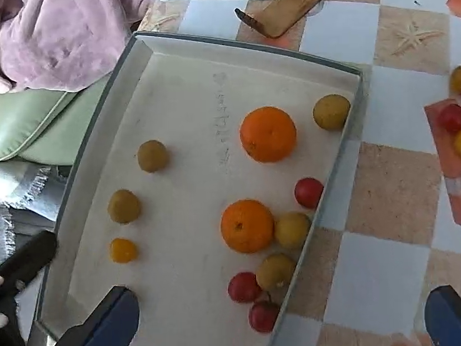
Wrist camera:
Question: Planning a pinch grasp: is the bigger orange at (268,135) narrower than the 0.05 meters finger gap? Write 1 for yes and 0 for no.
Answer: 1

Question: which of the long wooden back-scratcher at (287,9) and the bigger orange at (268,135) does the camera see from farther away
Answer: Between the long wooden back-scratcher at (287,9) and the bigger orange at (268,135), the one lying at greater depth is the long wooden back-scratcher.

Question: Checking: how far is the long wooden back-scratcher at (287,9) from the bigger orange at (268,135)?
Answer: The straight-line distance between the long wooden back-scratcher at (287,9) and the bigger orange at (268,135) is 13.4 centimeters.

